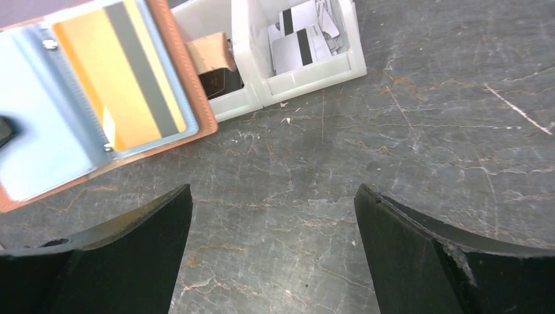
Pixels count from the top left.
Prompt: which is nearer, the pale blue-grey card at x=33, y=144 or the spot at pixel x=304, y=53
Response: The pale blue-grey card at x=33, y=144.

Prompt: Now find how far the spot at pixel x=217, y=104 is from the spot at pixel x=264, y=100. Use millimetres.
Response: 59 millimetres.

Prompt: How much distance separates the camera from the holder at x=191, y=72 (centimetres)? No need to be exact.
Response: 18 centimetres.

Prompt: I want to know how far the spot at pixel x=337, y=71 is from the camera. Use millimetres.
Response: 299 millimetres.

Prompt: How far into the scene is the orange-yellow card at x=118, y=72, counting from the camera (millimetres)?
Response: 179 millimetres.

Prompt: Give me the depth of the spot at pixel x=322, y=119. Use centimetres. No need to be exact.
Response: 32 centimetres.

